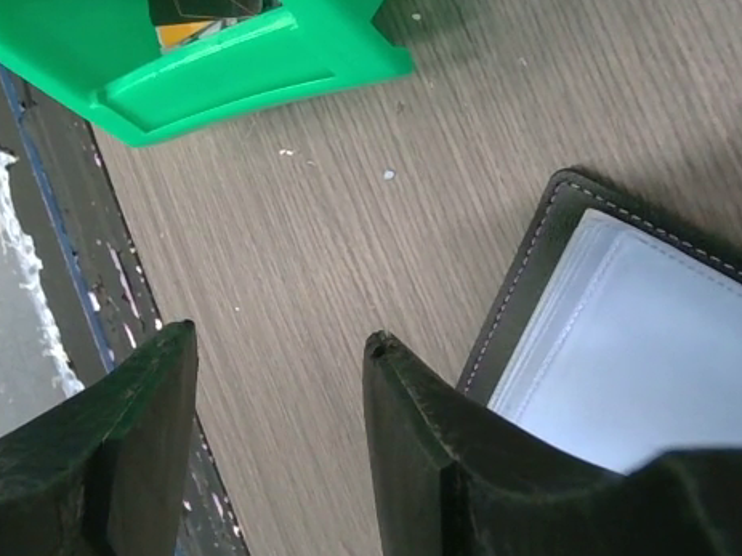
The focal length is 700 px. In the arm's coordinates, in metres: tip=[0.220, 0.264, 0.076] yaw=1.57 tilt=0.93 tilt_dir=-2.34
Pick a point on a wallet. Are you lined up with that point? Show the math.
Wallet: pixel (656, 346)
Going straight down, the gripper lands at: (450, 271)
Offset right in the picture ≈ 0.059 m
Offset up in the picture ≈ -0.002 m
Picture right, in the arm's axes = (cos(yaw), sin(yaw)) = (cos(1.57), sin(1.57)) = (0.001, 1.000)
Picture up, in the arm's axes = (-sin(yaw), cos(yaw)) = (-1.000, 0.001)
Move = offset right · picture right + offset up · picture up = 0.059 · (0.001, 1.000) + (-0.002) · (-1.000, 0.001) = (0.002, 0.059) m
Goal = tip + move = (0.220, 0.264) + (0.002, 0.059) = (0.222, 0.323) m
Length of the move = √(0.002² + 0.059²) = 0.059 m
Lined up (within 0.02 m)? 0.059 ≥ 0.02, so no
